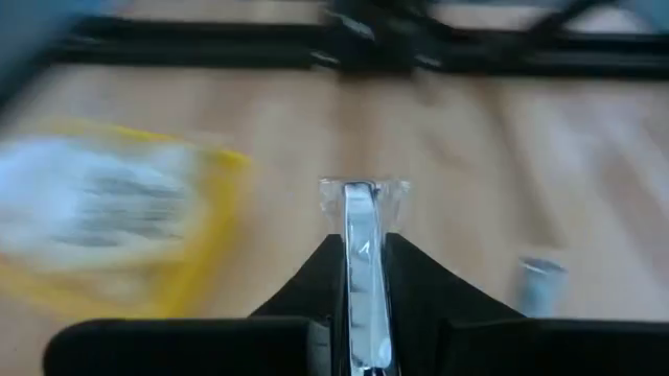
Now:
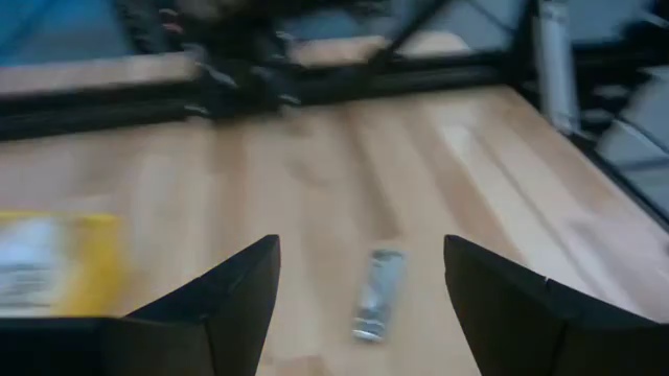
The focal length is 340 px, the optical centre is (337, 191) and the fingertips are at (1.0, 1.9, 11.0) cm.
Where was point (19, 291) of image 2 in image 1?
[150, 218]
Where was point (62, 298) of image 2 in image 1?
[187, 234]
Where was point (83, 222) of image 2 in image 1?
[215, 157]
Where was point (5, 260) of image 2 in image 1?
[141, 181]
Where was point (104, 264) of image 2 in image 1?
[231, 206]
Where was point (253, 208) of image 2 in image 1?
[377, 176]
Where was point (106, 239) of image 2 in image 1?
[235, 179]
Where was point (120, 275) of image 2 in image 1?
[240, 220]
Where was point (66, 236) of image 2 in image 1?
[197, 168]
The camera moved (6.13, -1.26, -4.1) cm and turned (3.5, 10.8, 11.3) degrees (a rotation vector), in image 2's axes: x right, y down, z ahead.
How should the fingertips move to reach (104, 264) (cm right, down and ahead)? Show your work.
Match in image 1: (231, 206)
Lens distortion: small
With the camera's turn undone = (231, 206) rotated by (-3.5, -10.8, -11.3) degrees = (163, 258)
Disparity in x = 163 - 104 = 59 px
Pixels from centre = 163 - 337 = -174 px
Depth = (focal length * move right - pixels from centre * move ahead) / disparity = (340 * 6.13 - (-174) * (-4.1)) / 59 = (2084.2 - 713.4) / 59 = 1370.8 / 59 = 23.2 cm
Right of the camera ≈ -16.1 cm
Down from the camera ≈ 5.1 cm
From the fingertips = (right, down, depth) - fingertips = (-16.1, 5.1, 23.2) - (1.0, 1.9, 11.0) = (-17.1, 3.2, 12.2) cm
Would closing now pinch that exact spot? no
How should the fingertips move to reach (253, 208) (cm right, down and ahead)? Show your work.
Match in image 1: (377, 176)
Lens distortion: small
With the camera's turn undone = (377, 176) rotated by (-3.5, -10.8, -11.3) degrees = (311, 196)
Disparity in x = 311 - 253 = 58 px
Pixels from centre = 311 - 337 = -26 px
Depth = (focal length * move right - pixels from centre * move ahead) / disparity = (340 * 6.13 - (-26) * (-4.1)) / 58 = (2084.2 - 106.6) / 58 = 1977.6 / 58 = 34.1 cm
Right of the camera = (x - centre x) * depth / focal length = (253 - 337) * 34.1 / 340 = -8.4 cm
Down from the camera = (y - centre y) * depth / focal length = (208 - 191) * 34.1 / 340 = 1.7 cm
From the fingertips = (right, down, depth) - fingertips = (-8.4, 1.7, 34.1) - (1.0, 1.9, 11.0) = (-9.4, -0.2, 23.1) cm
Would closing now pinch that exact spot? no
